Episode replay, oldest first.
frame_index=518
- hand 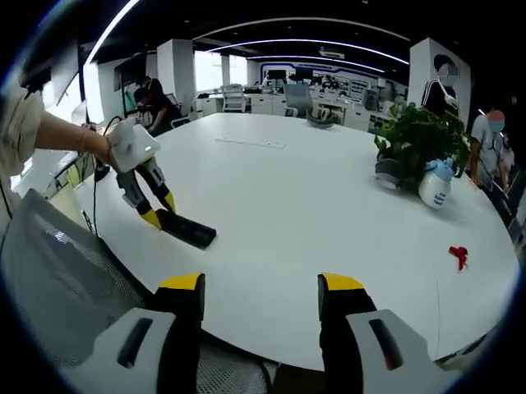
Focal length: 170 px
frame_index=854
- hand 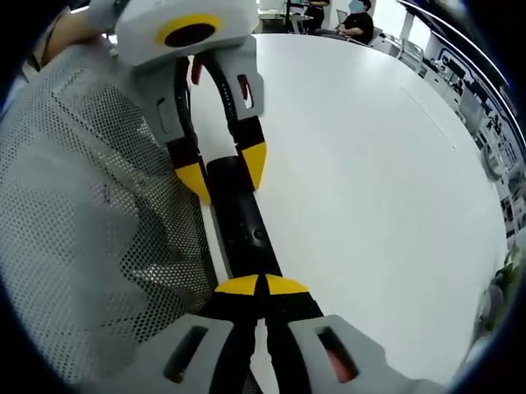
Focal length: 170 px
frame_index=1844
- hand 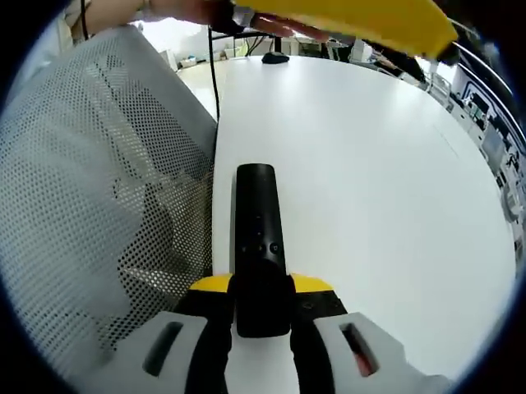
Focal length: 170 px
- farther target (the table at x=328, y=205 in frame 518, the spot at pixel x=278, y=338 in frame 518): the table at x=328, y=205 in frame 518
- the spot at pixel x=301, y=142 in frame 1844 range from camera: 0.212 m
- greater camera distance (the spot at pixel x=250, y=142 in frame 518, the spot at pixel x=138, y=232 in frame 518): the spot at pixel x=250, y=142 in frame 518
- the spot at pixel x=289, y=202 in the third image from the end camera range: 0.370 m
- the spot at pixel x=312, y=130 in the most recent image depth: 0.227 m
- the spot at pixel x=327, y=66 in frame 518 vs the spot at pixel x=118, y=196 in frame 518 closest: the spot at pixel x=118, y=196 in frame 518
